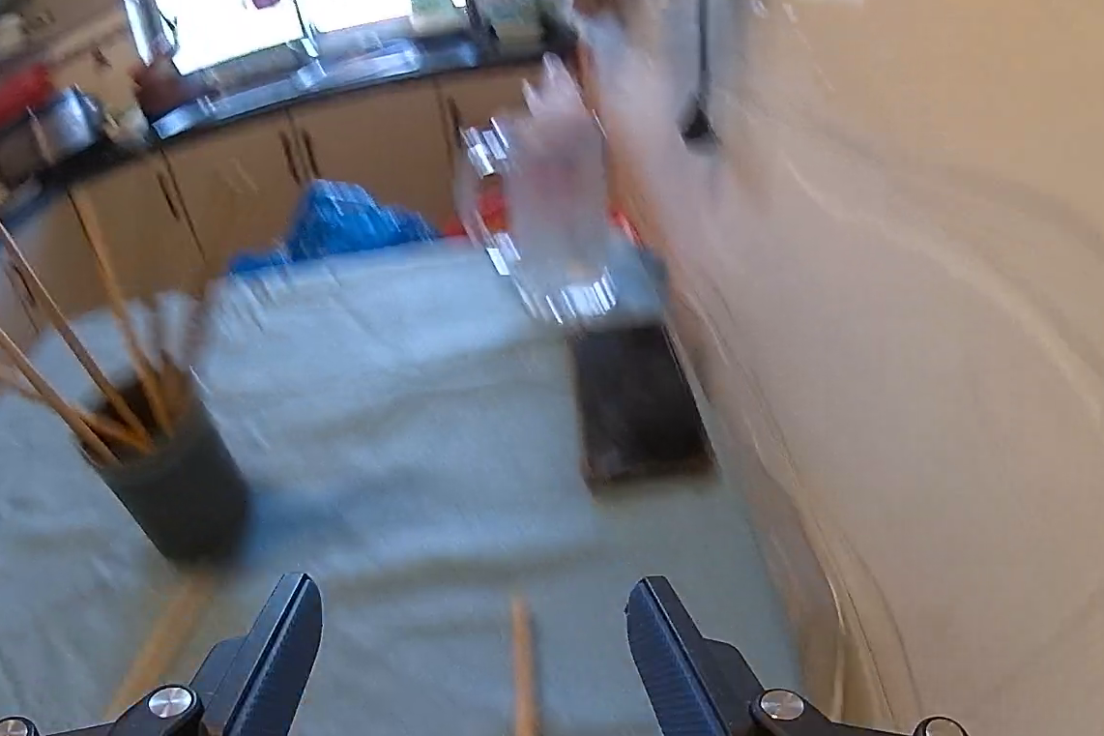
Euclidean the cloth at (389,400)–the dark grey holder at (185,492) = 17 cm.
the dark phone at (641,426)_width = 8 cm.
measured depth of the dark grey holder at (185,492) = 30 cm.
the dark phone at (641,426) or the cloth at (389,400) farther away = The cloth.
